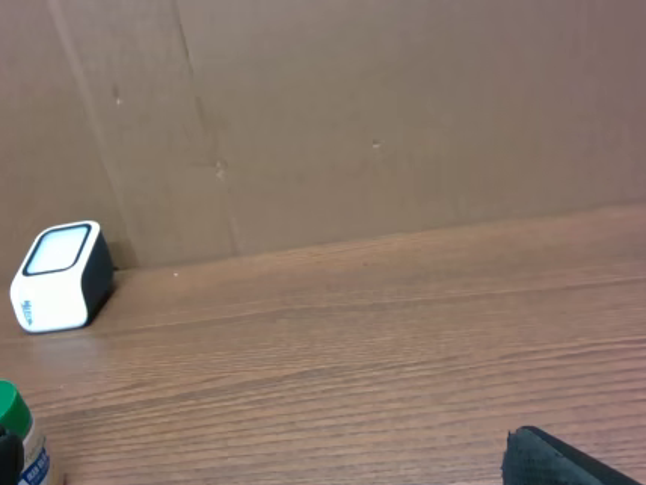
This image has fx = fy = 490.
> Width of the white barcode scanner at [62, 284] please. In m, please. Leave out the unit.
0.115
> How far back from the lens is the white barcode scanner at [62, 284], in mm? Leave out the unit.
543
